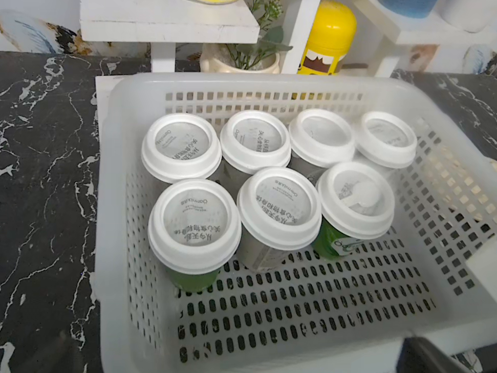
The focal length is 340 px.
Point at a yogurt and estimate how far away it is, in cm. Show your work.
Pixel: (278, 201)
Edge pixels: (240, 218), (321, 220)
Span in the image = √((321 − 240)² + (220 − 218)²) = 81 px
Actual span ≈ 6.4 cm
Depth = focal length × actual span / span in the image = 340 × 6.4 / 81 = 26.9 cm
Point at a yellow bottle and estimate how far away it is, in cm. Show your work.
Pixel: (332, 30)
Edge pixels: (309, 35), (350, 48)
Span in the image = √((350 − 309)² + (48 − 35)²) = 43 px
Actual span ≈ 5.6 cm
Depth = focal length × actual span / span in the image = 340 × 5.6 / 43 = 44.3 cm
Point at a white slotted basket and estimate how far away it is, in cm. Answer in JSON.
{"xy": [302, 327], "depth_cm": 29.8}
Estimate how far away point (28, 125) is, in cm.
40.0
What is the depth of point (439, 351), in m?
0.086
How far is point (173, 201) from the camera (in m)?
0.266
